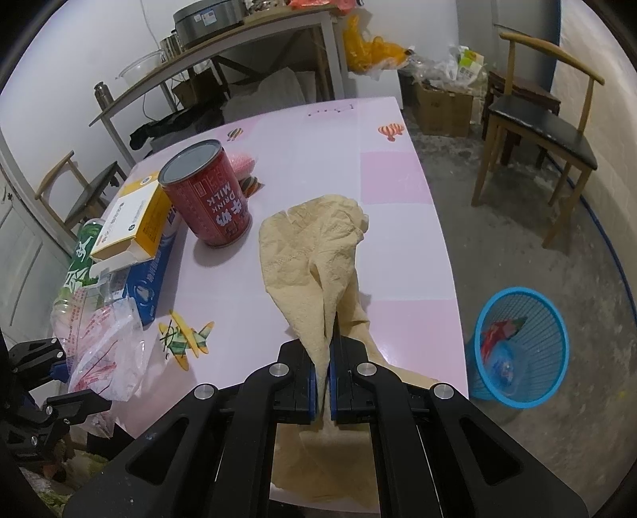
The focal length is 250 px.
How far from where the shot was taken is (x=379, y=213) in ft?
0.71

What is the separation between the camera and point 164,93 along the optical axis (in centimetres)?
103.6

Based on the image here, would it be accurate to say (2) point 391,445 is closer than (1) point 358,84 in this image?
Yes

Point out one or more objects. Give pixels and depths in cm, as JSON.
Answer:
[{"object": "tan napkin", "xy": [314, 256], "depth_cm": 10.4}, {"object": "milk can", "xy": [209, 195], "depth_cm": 17.3}, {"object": "blue bin", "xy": [521, 351], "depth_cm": 42.3}]

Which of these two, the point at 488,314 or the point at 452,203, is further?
the point at 452,203

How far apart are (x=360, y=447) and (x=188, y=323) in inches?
6.50

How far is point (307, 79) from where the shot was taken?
103.1 centimetres

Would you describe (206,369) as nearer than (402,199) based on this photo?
Yes

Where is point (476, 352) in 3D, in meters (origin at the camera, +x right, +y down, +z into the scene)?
(0.266, 0.160, 0.352)

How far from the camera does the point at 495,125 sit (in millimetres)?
522

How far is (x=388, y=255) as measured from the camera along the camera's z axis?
0.620ft

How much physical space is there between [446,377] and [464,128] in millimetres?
1401

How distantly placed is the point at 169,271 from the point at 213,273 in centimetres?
6.3

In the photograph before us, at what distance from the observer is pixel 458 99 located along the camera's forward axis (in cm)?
91.2

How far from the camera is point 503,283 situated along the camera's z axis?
23.93 inches

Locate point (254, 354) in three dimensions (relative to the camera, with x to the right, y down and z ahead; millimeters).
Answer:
(-50, 65, 159)

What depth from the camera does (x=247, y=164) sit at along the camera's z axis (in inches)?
9.71

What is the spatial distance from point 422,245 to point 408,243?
1.2cm
